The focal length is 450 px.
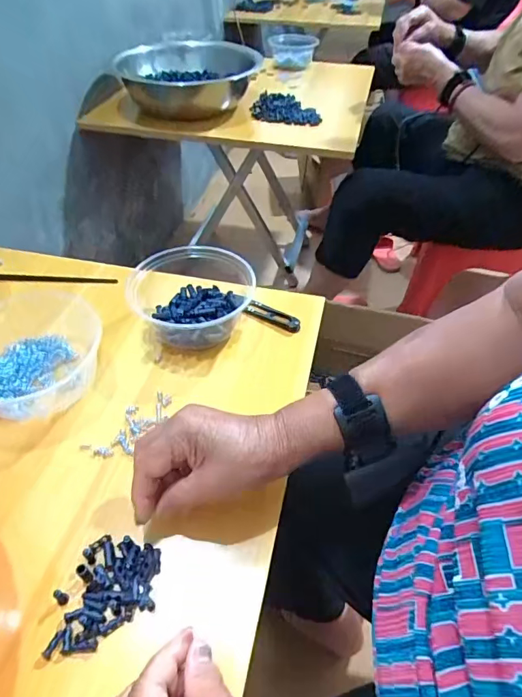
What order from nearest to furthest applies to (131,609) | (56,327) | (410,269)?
(131,609) < (56,327) < (410,269)

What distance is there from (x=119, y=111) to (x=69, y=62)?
0.430 ft

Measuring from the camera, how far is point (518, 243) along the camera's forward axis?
1.000 metres

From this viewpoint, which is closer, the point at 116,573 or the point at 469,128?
the point at 116,573

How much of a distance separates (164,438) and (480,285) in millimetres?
1006

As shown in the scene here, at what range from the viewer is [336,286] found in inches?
41.21

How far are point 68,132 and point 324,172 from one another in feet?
2.699

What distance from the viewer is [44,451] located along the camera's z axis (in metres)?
0.407

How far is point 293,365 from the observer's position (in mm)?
495

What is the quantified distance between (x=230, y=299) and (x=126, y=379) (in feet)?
0.476

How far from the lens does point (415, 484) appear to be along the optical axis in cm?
37.2

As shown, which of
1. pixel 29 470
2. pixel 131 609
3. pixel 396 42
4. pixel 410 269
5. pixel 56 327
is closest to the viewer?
pixel 131 609

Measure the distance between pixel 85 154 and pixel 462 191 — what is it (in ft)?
2.685

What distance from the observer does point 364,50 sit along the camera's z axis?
173.1cm

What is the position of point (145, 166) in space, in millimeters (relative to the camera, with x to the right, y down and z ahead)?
(-355, -558, 1383)

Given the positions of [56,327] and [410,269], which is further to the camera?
[410,269]

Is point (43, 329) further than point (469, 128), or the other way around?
point (469, 128)

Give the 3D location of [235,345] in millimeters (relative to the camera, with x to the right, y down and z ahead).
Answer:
(-29, -3, 506)

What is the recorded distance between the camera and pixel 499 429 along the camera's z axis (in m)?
0.228

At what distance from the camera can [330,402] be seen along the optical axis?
1.115ft

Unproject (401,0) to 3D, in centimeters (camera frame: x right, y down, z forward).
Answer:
(51.0, -126.0, 163.0)

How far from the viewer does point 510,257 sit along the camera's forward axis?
102.5 cm

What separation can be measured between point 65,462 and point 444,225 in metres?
0.898
